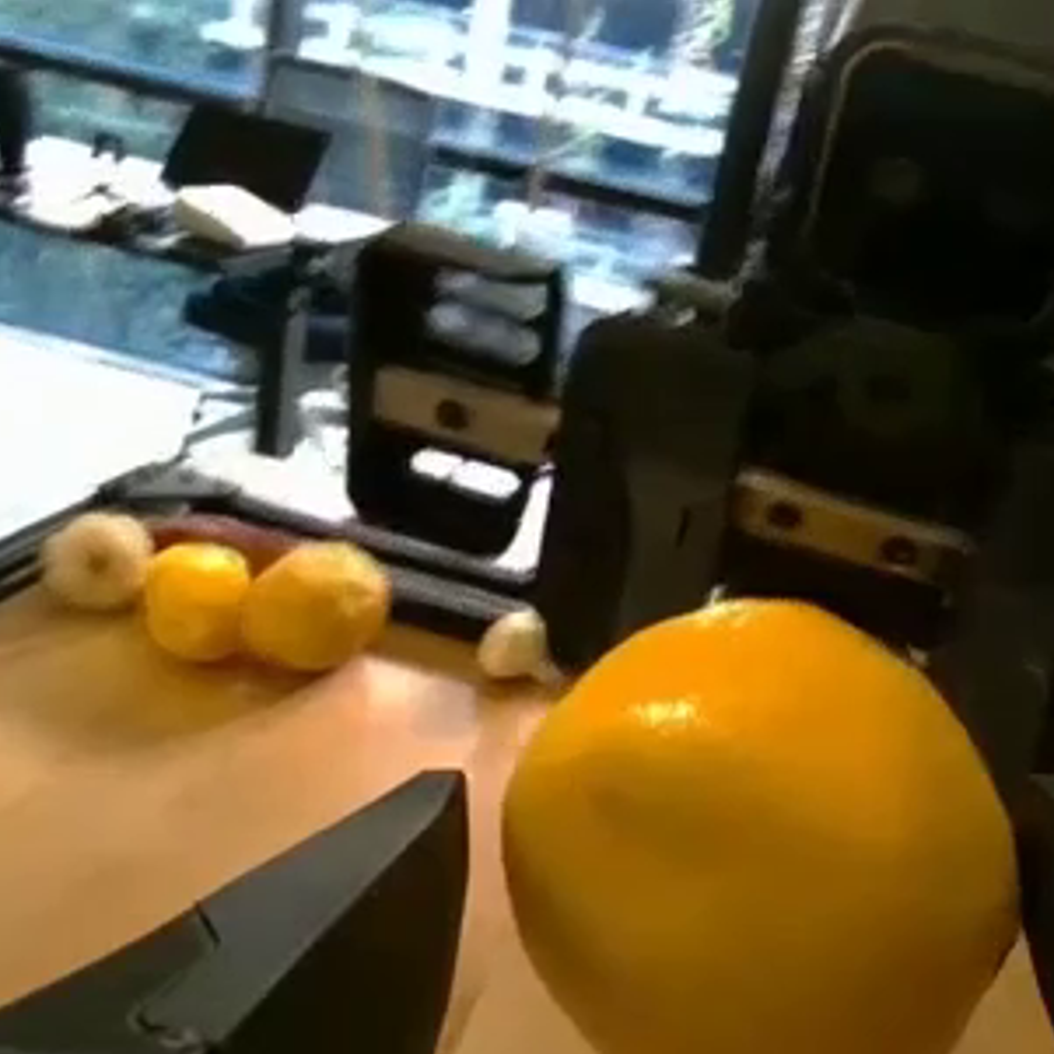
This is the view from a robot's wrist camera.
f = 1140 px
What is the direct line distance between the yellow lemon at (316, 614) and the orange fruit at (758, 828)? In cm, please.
About 46.3 cm apart.

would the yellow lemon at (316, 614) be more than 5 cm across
Yes

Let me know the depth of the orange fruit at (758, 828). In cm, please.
Estimated at 9.5 cm.

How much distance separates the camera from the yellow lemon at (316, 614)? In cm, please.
Maybe 52.8 cm.

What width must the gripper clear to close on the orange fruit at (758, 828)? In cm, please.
Something like 4.8 cm.

